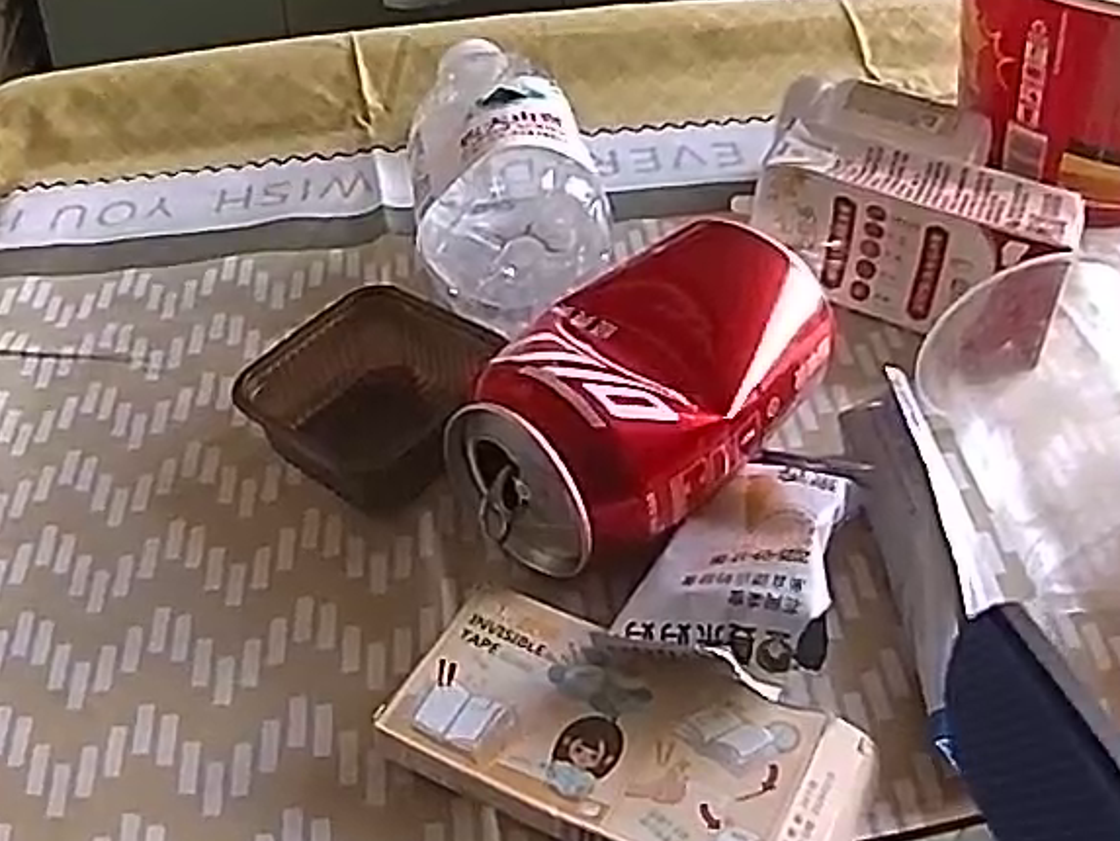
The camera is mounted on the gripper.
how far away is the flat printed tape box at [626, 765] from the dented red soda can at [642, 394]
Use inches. 3.8 inches.
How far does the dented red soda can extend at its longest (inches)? 4.8 inches.
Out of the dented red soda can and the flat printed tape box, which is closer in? The flat printed tape box.
